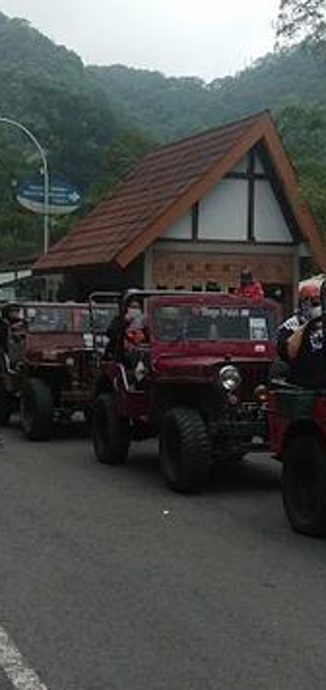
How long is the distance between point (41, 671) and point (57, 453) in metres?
8.21

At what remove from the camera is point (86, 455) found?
518 inches

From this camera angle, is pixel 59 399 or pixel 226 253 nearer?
pixel 59 399

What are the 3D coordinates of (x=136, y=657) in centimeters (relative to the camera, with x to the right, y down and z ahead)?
(-12, 143, 537)

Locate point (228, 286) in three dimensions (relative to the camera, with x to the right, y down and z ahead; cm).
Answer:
(150, -134, 2701)

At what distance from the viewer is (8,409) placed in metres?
17.3

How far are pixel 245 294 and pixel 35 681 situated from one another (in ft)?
28.7

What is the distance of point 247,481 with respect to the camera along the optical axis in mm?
11176

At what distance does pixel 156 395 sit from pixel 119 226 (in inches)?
637

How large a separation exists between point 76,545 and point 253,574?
1.40 meters

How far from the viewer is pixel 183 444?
10028 mm

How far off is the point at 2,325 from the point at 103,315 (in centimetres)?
151

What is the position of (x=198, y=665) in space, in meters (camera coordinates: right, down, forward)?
(0.16, 1.44, 5.27)

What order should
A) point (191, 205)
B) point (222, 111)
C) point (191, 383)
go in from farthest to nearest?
point (222, 111) > point (191, 205) > point (191, 383)

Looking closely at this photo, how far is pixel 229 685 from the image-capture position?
16.4 feet

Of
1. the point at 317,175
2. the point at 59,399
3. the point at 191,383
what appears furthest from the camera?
the point at 317,175

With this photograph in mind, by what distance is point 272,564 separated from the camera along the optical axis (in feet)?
24.2

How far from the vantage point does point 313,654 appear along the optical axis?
5448mm

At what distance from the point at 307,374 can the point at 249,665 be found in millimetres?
3443

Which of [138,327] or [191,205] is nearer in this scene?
[138,327]

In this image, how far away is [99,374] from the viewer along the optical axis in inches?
485

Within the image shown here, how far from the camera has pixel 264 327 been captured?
11731mm

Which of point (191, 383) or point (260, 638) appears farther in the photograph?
point (191, 383)
